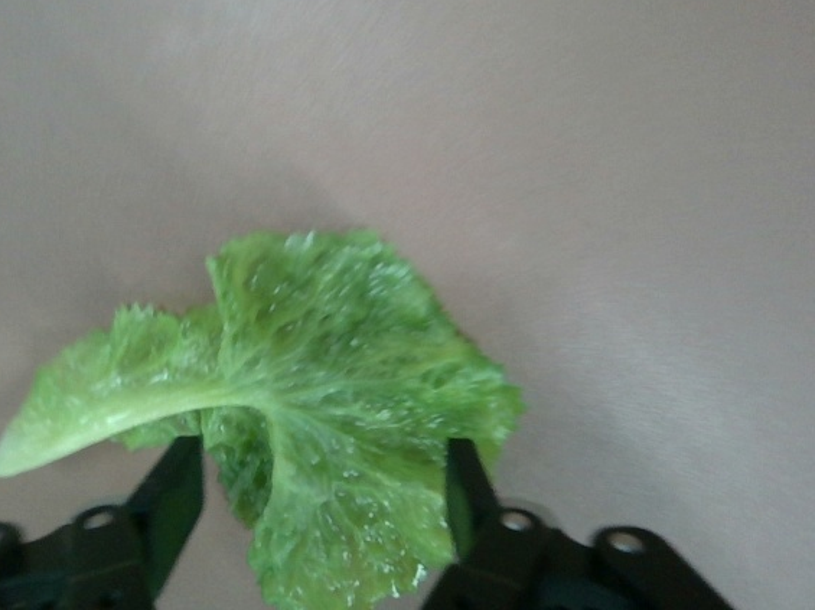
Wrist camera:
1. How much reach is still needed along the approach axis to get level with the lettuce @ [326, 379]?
The lettuce @ [326, 379] is 0.022 metres ahead.
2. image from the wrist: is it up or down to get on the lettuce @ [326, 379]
Up in the wrist-cam view.
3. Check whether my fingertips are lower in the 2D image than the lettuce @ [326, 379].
Yes.
